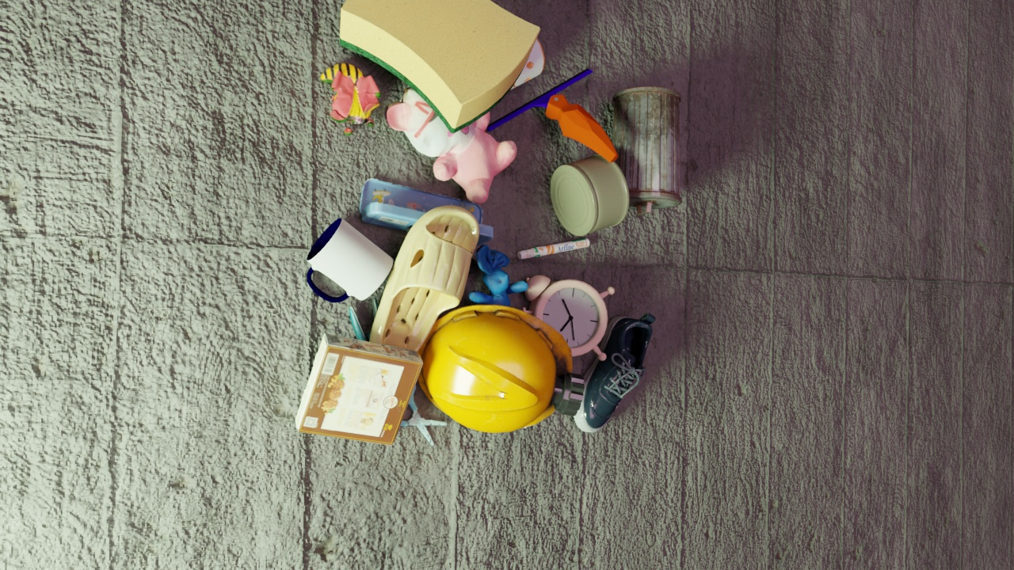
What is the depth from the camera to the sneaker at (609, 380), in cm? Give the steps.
Edges: (646, 314), (585, 432)
True span across the view ~ 23.7 cm
Span in pixels = sqrt((646 - 585)**2 + (432 - 314)**2) = 133 px
Focal length ~ 730 px
Depth = focal length * true span / span in pixels = 730 * 23.7 / 133 = 130.1 cm
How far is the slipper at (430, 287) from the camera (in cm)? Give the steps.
Edges: (453, 205), (402, 348)
True span across the view ~ 22.4 cm
Span in pixels = sqrt((453 - 402)**2 + (348 - 205)**2) = 152 px
Depth = focal length * true span / span in pixels = 730 * 22.4 / 152 = 107.6 cm
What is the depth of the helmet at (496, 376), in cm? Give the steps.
Edges: (421, 369), (573, 369)
True span across the view ~ 23.0 cm
Span in pixels = 573 - 421 = 152 px
Depth = focal length * true span / span in pixels = 730 * 23.0 / 152 = 110.5 cm
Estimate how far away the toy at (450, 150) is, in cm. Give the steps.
Edges: (407, 89), (492, 183)
True span across the view ~ 19.8 cm
Span in pixels = sqrt((492 - 407)**2 + (183 - 89)**2) = 127 px
Depth = focal length * true span / span in pixels = 730 * 19.8 / 127 = 113.8 cm
